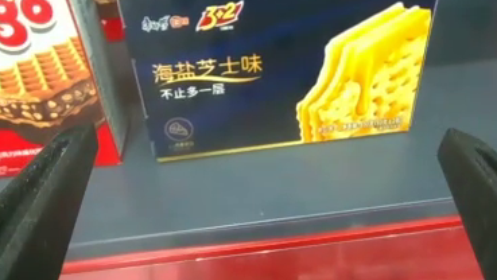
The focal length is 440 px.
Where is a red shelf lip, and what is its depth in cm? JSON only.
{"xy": [341, 255], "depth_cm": 21.4}
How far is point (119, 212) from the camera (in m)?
0.23
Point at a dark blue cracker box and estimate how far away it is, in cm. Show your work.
Location: (280, 45)
Edges: (133, 69), (430, 32)
Apparent span = sqrt((430 - 133)^2 + (69 - 32)^2) = 299 px
Actual span: about 14.9 cm
Depth = focal length * actual span / apparent span = 440 * 14.9 / 299 = 21.9 cm
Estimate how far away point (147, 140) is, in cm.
26.8
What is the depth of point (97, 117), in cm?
22.2
